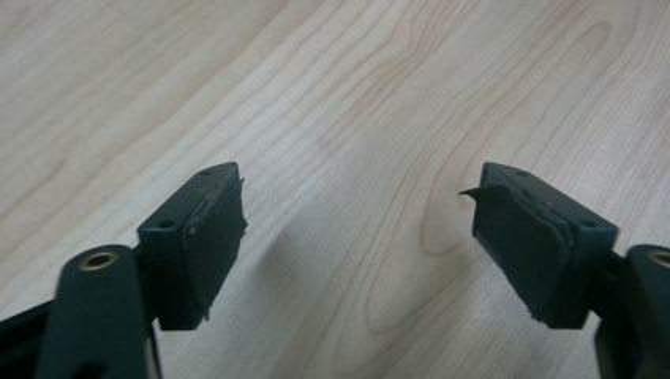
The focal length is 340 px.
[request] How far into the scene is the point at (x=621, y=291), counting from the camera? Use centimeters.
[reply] 6.2 cm
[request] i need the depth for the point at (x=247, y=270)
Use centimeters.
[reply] 11.3 cm
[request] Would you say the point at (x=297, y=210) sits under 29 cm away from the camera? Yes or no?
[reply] Yes
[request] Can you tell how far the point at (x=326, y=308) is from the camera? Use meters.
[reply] 0.107 m
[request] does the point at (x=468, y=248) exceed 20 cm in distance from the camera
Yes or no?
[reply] No
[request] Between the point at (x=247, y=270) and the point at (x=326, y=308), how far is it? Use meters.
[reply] 0.029 m
